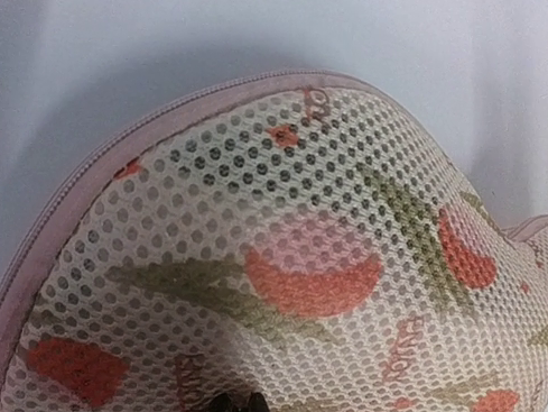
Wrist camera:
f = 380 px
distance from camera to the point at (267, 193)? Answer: 80 mm
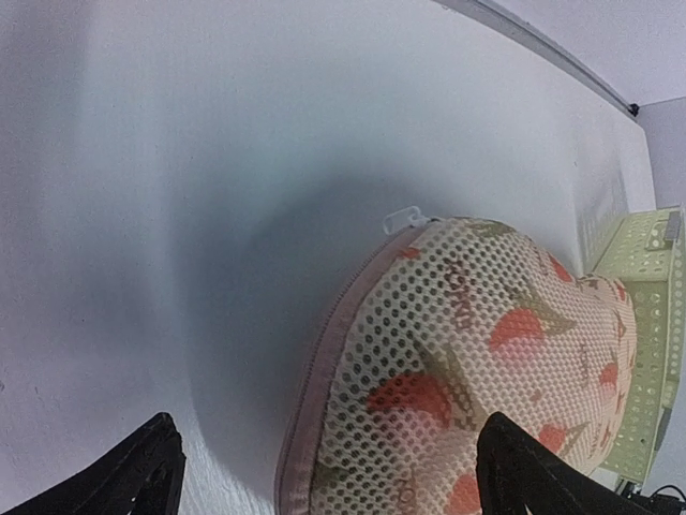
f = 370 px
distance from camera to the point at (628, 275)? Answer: 244 mm
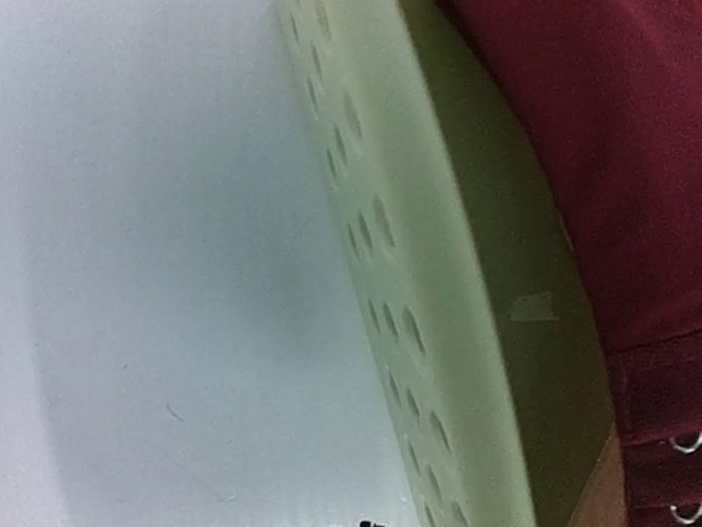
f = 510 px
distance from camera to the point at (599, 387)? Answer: 124 mm
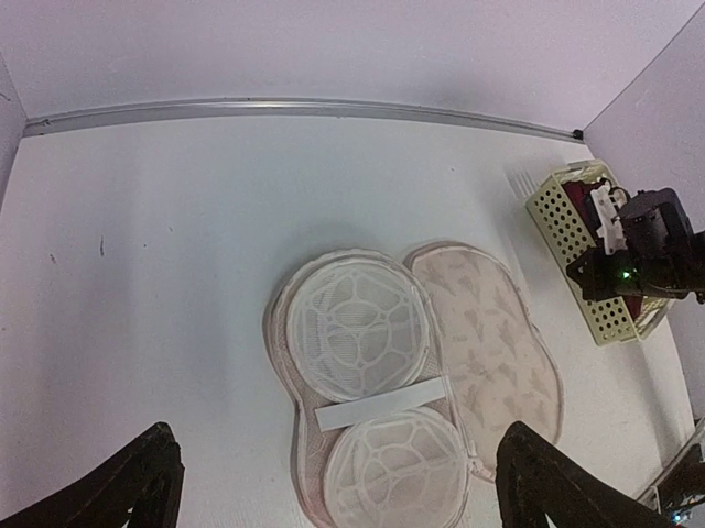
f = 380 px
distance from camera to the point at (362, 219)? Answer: 459 mm
